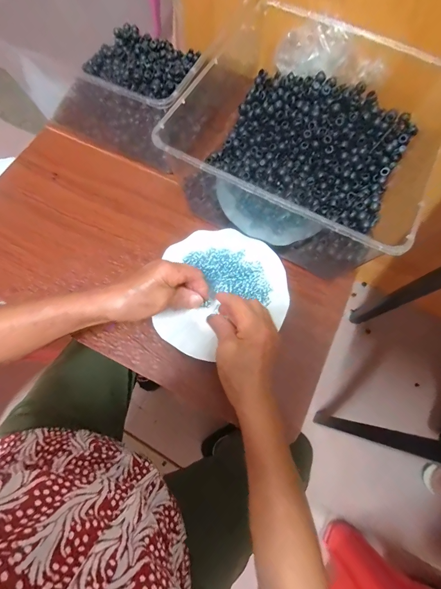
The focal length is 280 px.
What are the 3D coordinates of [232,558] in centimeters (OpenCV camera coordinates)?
(1.8, 39.0, 42.2)

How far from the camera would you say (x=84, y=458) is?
34.3 centimetres

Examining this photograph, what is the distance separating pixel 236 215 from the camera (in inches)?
15.88

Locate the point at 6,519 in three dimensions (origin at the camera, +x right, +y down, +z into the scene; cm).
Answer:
(-15.9, 16.7, 21.1)

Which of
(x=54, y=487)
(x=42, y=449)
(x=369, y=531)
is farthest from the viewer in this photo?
(x=369, y=531)

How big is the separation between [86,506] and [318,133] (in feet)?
1.76

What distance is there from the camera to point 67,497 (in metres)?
0.25

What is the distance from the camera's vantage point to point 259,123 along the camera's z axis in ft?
1.53

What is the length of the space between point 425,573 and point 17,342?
1.03 metres

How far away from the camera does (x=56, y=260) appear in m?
0.44

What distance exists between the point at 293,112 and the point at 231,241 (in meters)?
0.23

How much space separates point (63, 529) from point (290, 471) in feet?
0.66

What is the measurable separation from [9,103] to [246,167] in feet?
4.59

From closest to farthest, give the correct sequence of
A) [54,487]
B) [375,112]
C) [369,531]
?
[54,487] → [375,112] → [369,531]

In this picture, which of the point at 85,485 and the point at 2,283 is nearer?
the point at 85,485

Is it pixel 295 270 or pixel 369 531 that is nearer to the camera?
pixel 295 270

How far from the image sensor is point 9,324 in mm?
286

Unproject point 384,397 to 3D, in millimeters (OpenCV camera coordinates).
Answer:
(517, 322, 894)

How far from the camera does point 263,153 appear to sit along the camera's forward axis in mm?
458

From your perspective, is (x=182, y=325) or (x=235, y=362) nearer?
(x=235, y=362)

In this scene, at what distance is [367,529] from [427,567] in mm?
136

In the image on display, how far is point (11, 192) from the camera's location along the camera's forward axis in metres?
0.44

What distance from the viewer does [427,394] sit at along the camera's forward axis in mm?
812
